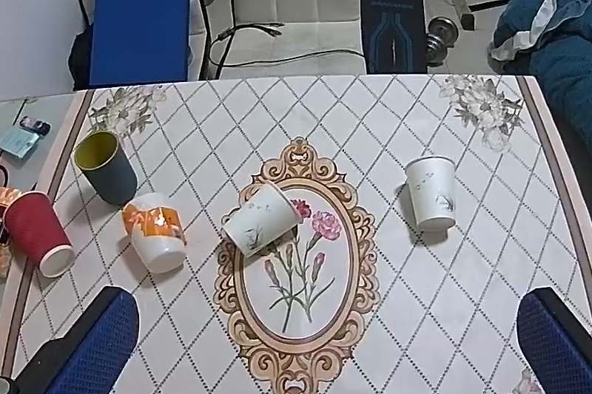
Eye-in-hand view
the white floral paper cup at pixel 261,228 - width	0.063 meters
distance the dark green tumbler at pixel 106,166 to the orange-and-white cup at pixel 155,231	0.119 meters
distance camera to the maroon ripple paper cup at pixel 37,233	0.548 meters
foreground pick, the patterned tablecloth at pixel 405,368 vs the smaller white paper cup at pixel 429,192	the patterned tablecloth
